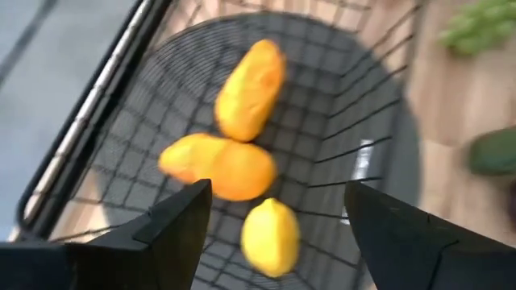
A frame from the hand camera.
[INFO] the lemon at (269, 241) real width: 0.060 metres.
